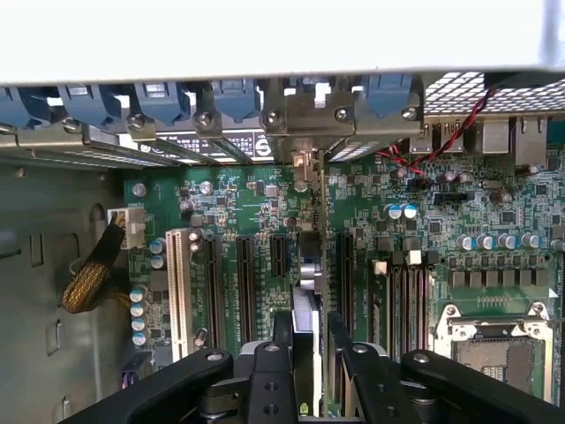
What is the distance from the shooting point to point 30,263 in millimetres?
147

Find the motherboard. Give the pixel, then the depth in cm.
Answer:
[248, 208], 21.5 cm

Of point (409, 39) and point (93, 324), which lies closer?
point (409, 39)

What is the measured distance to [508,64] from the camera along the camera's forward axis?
0.204 ft

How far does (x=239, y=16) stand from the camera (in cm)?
6.1

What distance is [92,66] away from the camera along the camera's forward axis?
62 mm

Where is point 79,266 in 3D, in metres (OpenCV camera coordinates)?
(-0.106, 0.026, 0.180)

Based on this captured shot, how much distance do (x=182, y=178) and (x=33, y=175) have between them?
80 mm

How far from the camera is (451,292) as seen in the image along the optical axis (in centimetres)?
21.8

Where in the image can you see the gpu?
(306, 292)

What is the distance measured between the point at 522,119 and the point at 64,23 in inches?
8.05

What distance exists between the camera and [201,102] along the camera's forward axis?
102 mm

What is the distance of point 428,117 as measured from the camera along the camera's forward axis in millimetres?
178

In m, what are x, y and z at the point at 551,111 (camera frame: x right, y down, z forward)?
(0.138, -0.053, 0.175)

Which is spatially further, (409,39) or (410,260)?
(410,260)

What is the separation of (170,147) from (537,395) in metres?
0.266

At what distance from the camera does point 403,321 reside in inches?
8.56

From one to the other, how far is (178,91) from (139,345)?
0.183m

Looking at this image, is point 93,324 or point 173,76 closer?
point 173,76
